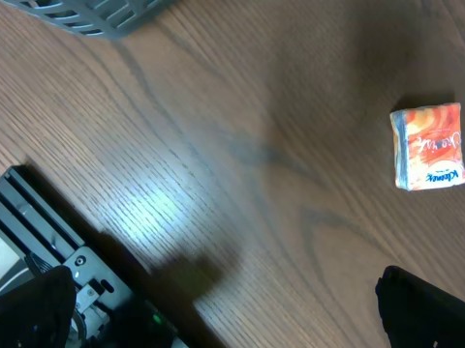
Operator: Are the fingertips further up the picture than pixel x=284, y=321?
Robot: Yes.
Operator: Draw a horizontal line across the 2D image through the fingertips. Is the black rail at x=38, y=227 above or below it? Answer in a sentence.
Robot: The black rail at x=38, y=227 appears above the fingertips in the 2D image.
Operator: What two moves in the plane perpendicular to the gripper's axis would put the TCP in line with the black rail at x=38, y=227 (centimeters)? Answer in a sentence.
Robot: Shift 18.3 cm left and 11.1 cm down.
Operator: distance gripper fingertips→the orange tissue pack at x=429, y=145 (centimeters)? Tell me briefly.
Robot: About 25.8 cm straight-line.
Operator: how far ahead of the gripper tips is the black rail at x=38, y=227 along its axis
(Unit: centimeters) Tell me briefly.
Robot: 18.3 cm more.
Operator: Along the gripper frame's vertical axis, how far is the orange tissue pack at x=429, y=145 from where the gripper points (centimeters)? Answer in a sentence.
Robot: It's 2.4 cm down.
